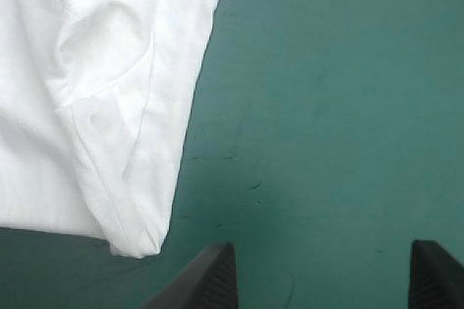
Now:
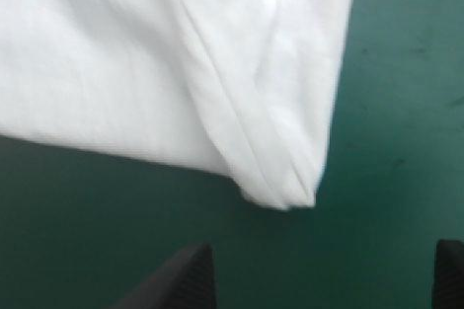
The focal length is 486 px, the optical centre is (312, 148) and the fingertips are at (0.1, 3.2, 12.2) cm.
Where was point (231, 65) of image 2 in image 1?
[107, 167]
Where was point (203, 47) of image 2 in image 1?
[89, 157]
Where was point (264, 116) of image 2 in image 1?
[127, 197]
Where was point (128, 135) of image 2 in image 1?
[34, 215]
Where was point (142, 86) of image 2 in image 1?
[46, 183]
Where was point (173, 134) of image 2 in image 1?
[66, 213]
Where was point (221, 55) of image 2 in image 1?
[100, 162]
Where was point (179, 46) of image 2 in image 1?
[73, 158]
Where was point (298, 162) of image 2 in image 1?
[149, 226]
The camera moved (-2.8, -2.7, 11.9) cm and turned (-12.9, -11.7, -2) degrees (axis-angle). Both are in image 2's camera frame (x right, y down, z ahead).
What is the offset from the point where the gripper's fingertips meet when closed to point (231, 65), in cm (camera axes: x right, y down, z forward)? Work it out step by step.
In image 1: (107, 167)
Lens distortion: small, but the shift is too small to rely on once the turn is undone
Estimated depth ≈ 16.6 cm
Right of the camera = (x − centre x) × depth / focal length = (231 − 312) × 16.6 / 486 = -2.8 cm
Down from the camera = (y − centre y) × depth / focal length = (65 − 148) × 16.6 / 486 = -2.8 cm
From the fingertips = (right, down, depth) − fingertips = (-2.8, -2.8, 16.6) − (0.1, 3.2, 12.2) = (-2.9, -6.0, 4.4) cm
Between the fingers? no
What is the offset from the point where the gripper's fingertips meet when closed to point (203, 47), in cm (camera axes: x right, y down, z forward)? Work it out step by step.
In image 1: (89, 157)
Lens distortion: small
Corrected for the turn = (89, 157) rotated by (12.9, 11.7, 2) degrees = (199, 43)
Disparity in x = 199 − 203 = -4 px, too small to triangulate
Estimated depth ≈ 16.5 cm
Right of the camera = (x − centre x) × depth / focal length = (203 − 312) × 16.5 / 486 = -3.7 cm
Down from the camera = (y − centre y) × depth / focal length = (47 − 148) × 16.5 / 486 = -3.4 cm
From the fingertips = (right, down, depth) − fingertips = (-3.7, -3.4, 16.5) − (0.1, 3.2, 12.2) = (-3.8, -6.6, 4.3) cm
Between the fingers? no
